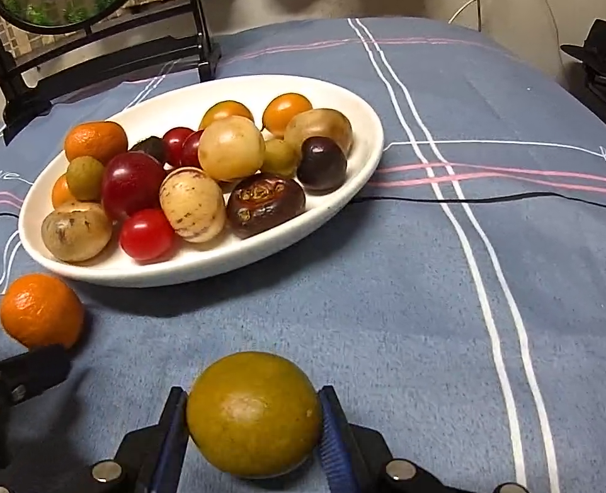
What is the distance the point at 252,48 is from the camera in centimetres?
52.5

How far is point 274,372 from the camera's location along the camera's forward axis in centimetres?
10.2

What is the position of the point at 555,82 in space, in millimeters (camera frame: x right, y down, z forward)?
(323, -216, 383)

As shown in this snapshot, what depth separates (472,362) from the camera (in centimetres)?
14.2

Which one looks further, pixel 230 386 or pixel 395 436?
pixel 395 436

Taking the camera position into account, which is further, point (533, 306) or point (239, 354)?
point (533, 306)

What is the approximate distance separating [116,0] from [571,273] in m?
0.602

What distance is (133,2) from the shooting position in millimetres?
841

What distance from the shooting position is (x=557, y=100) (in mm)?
326

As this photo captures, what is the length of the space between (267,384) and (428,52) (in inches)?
18.22

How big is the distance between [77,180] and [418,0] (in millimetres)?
1130

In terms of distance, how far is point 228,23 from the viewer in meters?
1.029

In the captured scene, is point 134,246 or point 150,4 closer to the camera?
point 134,246

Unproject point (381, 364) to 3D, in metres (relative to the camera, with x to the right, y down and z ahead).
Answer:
(0.032, 0.046, 0.148)

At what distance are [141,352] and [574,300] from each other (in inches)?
8.34

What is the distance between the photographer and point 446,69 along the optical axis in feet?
1.232

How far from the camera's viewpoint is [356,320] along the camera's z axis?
16.5 centimetres

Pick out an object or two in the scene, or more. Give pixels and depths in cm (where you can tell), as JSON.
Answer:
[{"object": "thin black cable", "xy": [531, 195]}, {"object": "yellow-green fruit", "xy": [254, 415], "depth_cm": 9.3}, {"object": "white oval plate", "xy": [361, 166], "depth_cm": 21.5}, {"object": "loose orange mandarin", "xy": [41, 312], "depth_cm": 14.6}]
